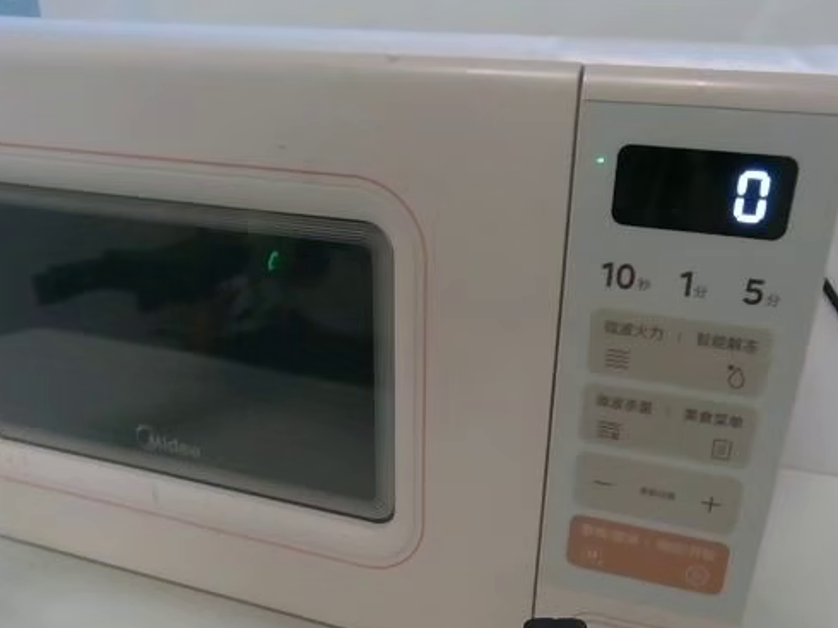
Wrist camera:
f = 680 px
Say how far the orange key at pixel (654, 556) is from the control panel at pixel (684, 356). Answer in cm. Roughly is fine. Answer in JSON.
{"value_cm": 8}
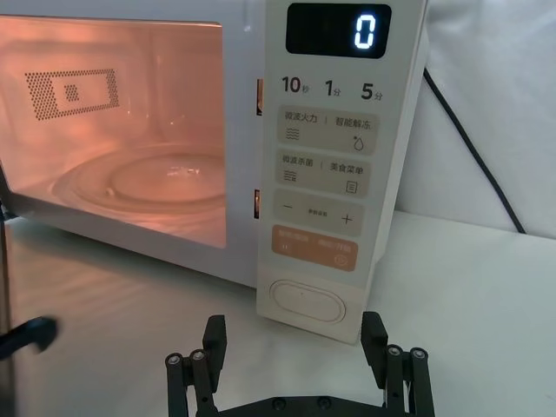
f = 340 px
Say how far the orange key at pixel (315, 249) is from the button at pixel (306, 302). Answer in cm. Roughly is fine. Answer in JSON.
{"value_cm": 5}
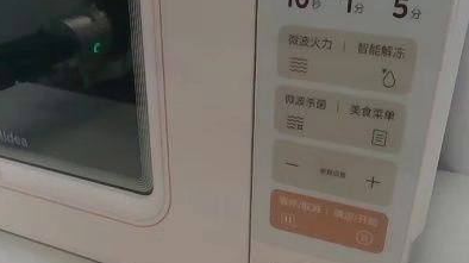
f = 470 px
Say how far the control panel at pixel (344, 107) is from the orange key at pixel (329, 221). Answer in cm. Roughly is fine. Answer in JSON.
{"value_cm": 6}
